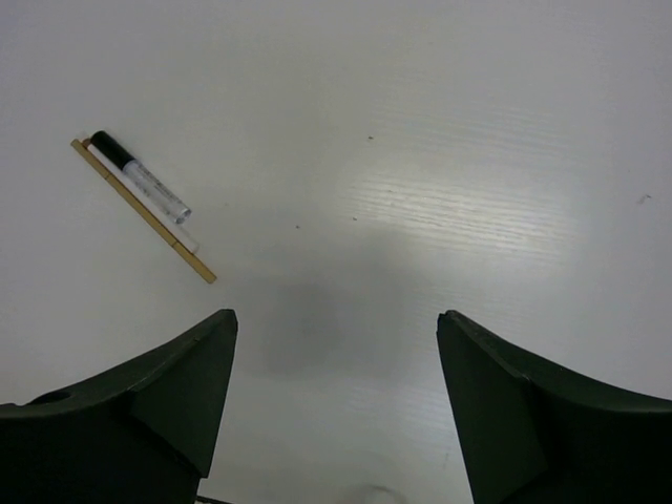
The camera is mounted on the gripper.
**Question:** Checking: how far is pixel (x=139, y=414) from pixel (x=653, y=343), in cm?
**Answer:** Roughly 32.8 centimetres in a straight line.

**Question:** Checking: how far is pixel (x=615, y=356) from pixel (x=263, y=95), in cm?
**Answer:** Roughly 31.2 centimetres in a straight line.

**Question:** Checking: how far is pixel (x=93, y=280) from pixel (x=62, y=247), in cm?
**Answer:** Roughly 3.7 centimetres in a straight line.

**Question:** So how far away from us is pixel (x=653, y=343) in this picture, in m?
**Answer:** Roughly 0.283 metres from the viewpoint.

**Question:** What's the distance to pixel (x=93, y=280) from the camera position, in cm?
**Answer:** 32.2 centimetres.

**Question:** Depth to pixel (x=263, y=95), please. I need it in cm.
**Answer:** It's roughly 29.9 centimetres from the lens.

